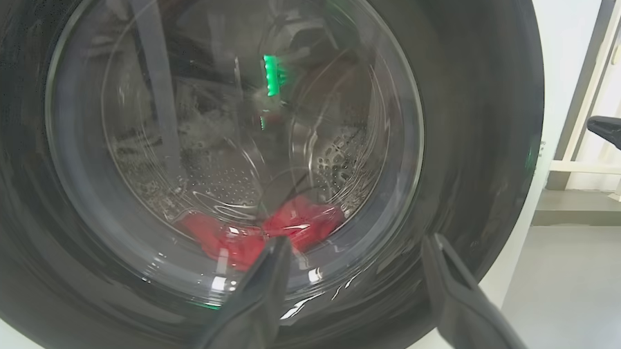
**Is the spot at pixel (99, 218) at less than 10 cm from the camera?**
No

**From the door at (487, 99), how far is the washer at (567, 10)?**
11.2 cm

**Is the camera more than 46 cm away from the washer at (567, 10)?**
No

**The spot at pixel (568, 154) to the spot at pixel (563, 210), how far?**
27.2 cm

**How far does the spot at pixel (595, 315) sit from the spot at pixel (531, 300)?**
15.0 cm

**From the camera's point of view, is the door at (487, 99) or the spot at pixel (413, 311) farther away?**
The spot at pixel (413, 311)

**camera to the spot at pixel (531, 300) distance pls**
76.0 cm

